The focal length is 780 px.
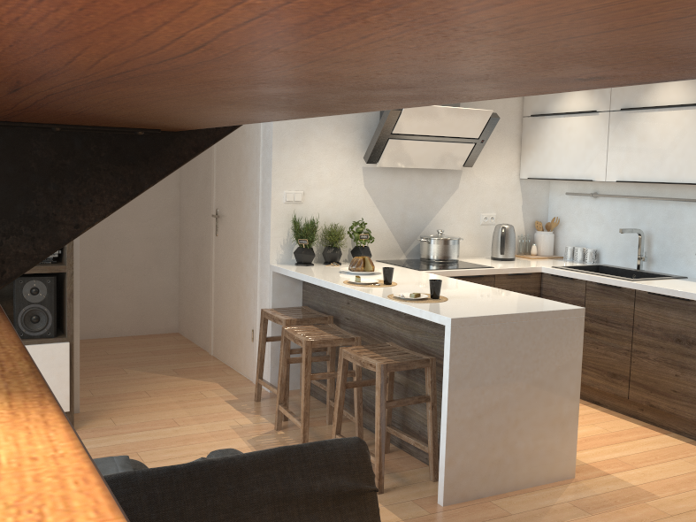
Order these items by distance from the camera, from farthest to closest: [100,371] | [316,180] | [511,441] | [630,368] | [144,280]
[144,280] > [100,371] > [316,180] > [630,368] > [511,441]

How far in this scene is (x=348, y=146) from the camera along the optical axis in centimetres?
531

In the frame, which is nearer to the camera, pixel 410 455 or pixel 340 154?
pixel 410 455

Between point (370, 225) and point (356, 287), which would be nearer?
point (356, 287)

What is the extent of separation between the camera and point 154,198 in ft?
22.0

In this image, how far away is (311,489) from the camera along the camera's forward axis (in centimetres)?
136

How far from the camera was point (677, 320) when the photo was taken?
4545 millimetres

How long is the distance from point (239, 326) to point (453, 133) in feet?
6.69

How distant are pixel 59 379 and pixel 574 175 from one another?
3651 millimetres

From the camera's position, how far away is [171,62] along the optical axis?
33 cm

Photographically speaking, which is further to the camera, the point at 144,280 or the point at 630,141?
the point at 144,280

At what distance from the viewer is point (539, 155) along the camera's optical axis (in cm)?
587

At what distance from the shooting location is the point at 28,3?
21 centimetres

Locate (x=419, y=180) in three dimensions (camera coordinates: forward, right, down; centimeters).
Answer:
(563, 51, -58)

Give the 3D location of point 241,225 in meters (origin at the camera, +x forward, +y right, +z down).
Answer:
(5.55, -0.75, -0.25)

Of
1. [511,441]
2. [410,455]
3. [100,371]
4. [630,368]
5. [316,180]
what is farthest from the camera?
[100,371]

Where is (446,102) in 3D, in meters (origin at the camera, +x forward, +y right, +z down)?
(0.47, 0.06, -0.10)

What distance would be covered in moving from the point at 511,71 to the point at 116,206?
736mm

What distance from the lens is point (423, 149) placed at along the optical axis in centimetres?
539

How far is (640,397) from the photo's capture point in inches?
189

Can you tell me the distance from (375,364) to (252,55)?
11.1ft

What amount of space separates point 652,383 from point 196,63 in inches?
191

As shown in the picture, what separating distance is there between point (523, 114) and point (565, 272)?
140 cm
